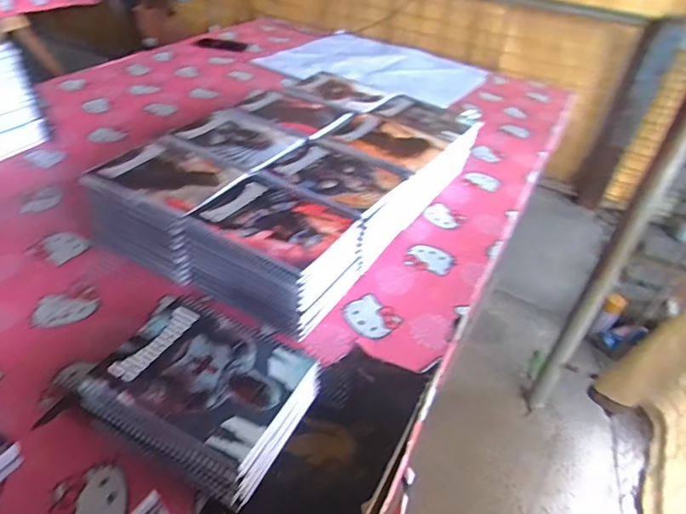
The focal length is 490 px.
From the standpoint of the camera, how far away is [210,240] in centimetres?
66.7

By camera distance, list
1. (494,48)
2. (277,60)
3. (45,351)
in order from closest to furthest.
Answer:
(45,351) < (277,60) < (494,48)

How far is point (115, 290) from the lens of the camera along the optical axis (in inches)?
28.52

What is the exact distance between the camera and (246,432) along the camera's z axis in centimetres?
47.8

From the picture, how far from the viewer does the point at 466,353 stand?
1804 millimetres

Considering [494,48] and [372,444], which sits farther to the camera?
[494,48]

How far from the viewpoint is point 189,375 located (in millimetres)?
527

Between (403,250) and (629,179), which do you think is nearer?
(403,250)

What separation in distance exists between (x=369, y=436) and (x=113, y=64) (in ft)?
4.482

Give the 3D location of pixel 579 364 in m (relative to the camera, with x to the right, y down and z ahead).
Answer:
(0.933, 0.425, 1.922)

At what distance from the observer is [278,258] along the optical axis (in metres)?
0.630

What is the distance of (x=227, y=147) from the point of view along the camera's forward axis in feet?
2.828

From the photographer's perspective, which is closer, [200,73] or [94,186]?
[94,186]

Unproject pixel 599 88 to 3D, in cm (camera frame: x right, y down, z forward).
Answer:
(98.4, -64.8, 186.6)

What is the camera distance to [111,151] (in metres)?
1.065

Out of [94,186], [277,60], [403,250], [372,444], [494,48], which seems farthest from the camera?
[494,48]

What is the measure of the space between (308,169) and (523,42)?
4.722 feet

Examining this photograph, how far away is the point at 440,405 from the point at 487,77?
1.126 meters

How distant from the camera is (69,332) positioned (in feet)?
2.182

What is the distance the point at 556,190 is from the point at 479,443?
113.6 cm

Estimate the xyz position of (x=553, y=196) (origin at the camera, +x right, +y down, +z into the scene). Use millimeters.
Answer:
(927, -268, 2142)

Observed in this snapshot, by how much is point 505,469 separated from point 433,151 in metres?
1.207

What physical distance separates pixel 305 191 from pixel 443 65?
1099 millimetres
